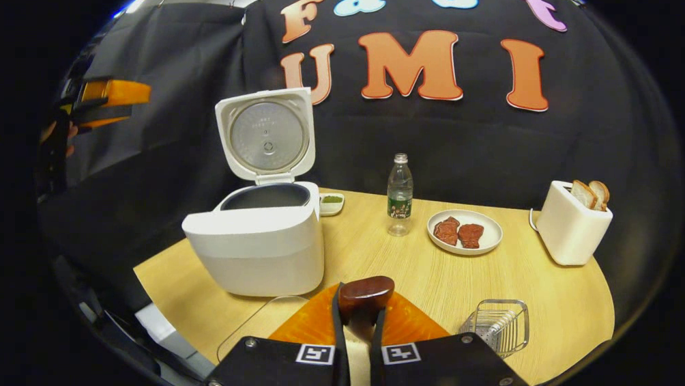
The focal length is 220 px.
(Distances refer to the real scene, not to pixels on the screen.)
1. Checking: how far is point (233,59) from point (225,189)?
~78.5 cm
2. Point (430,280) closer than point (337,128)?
Yes
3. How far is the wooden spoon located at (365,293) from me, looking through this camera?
~10.1 cm
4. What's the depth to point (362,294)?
~10.1 cm
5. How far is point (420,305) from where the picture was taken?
~30.4 cm
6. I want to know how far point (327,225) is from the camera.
~61.0 cm
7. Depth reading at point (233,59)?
~85.3 cm
